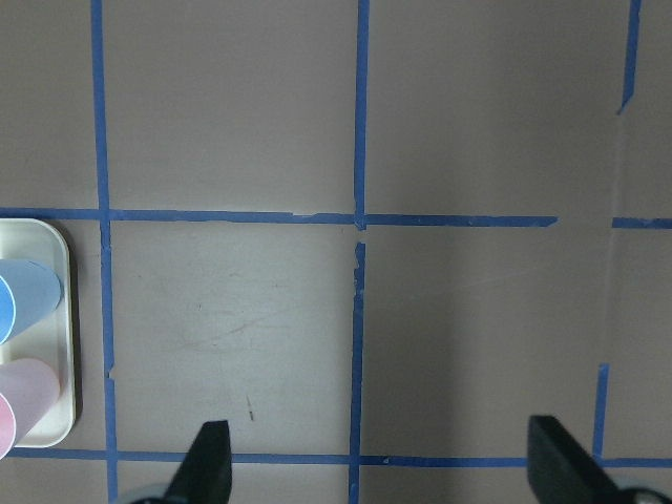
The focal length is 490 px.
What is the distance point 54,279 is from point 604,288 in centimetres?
51.9

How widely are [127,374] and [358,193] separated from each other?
28.6 centimetres

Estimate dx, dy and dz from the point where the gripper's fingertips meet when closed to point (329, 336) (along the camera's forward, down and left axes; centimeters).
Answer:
(31.2, 2.3, 2.2)

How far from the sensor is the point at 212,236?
46.1 cm

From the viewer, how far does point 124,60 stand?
0.442 metres

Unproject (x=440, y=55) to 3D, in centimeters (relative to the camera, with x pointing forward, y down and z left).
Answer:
(44.2, -18.0, -9.2)

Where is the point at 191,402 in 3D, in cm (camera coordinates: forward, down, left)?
(48.0, 14.7, 14.5)

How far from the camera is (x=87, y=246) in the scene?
1.517 feet

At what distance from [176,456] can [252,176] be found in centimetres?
28.8

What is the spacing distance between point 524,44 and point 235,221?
0.310 meters

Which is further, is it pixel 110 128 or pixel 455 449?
pixel 455 449

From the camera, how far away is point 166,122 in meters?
0.449

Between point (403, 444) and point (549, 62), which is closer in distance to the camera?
point (549, 62)

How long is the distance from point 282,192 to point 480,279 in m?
0.205

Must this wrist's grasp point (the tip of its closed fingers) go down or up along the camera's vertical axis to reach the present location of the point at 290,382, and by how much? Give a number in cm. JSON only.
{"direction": "down", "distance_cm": 6.9}

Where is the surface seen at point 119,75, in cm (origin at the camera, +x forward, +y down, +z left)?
(44.4, -16.3, 20.1)

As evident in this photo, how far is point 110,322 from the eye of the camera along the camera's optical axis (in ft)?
1.546

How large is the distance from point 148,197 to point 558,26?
16.01 inches

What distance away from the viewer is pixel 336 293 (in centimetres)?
46.7

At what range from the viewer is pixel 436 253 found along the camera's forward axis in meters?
0.463

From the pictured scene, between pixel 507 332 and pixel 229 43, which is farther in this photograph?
pixel 507 332

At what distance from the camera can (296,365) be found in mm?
476

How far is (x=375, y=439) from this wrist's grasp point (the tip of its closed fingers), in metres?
0.349

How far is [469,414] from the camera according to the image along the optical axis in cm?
48.1

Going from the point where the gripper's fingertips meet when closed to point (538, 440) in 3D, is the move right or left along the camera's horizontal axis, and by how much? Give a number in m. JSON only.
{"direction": "right", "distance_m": 0.044}
